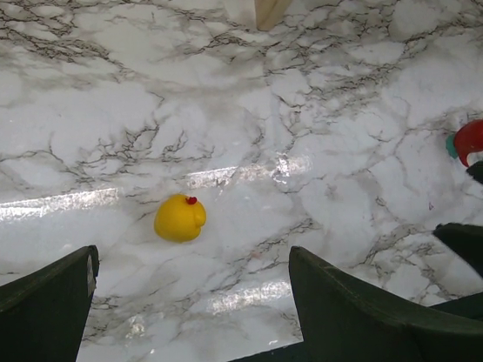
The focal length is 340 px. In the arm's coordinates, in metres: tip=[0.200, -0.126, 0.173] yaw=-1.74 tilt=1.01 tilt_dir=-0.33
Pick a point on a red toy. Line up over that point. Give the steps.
Red toy: at (466, 143)
Spot straight below the gripper: (153, 254)
Gap right in the image ≈ 0.335 m
Gap up in the image ≈ 0.121 m
Image right, in the arm's axes = (cos(yaw), sin(yaw)) = (cos(-1.74), sin(-1.74)) = (-0.168, -0.986)
Image up, in the arm's axes = (-sin(yaw), cos(yaw)) = (0.986, -0.168)
Move = gap right · image right + gap up · image up = 0.335 · (-0.168, -0.986) + 0.121 · (0.986, -0.168) = (0.063, -0.351) m
Target = tip + move = (0.200, -0.126) + (0.063, -0.351) = (0.263, -0.477) m
Length of the move = √(0.063² + (-0.351)²) = 0.357 m
Lined up already (within 0.02 m)? 0.357 ≥ 0.02, so no
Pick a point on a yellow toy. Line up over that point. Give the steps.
Yellow toy: at (180, 217)
Spot straight below the gripper: (153, 254)
Gap right in the image ≈ 0.015 m
Gap up in the image ≈ 0.028 m
Image right, in the arm's axes = (cos(yaw), sin(yaw)) = (cos(-1.74), sin(-1.74)) = (-0.168, -0.986)
Image up, in the arm's axes = (-sin(yaw), cos(yaw)) = (0.986, -0.168)
Move = gap right · image right + gap up · image up = 0.015 · (-0.168, -0.986) + 0.028 · (0.986, -0.168) = (0.025, -0.019) m
Target = tip + move = (0.200, -0.126) + (0.025, -0.019) = (0.225, -0.145) m
Length of the move = √(0.025² + (-0.019)²) = 0.031 m
Lined up already (within 0.02 m)? 0.031 ≥ 0.02, so no
